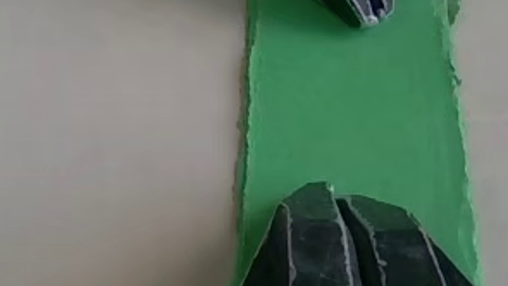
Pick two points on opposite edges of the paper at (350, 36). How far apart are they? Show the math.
True size ≈ 3.9 cm
Endpoints: (247, 44), (455, 28)
Apparent size = √((455 − 247)² + (44 − 28)²) = 209 px
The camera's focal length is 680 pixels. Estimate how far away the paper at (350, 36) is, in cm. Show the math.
Distance = focal length × true size ÷ apparent size = 680 × 3.9 ÷ 209 = 12.7 cm
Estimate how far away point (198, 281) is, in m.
0.106
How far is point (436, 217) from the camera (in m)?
0.109
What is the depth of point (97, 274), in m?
0.107
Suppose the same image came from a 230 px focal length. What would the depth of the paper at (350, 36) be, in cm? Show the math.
Distance = focal length × true size ÷ apparent size = 230 × 3.9 ÷ 209 = 4.3 cm
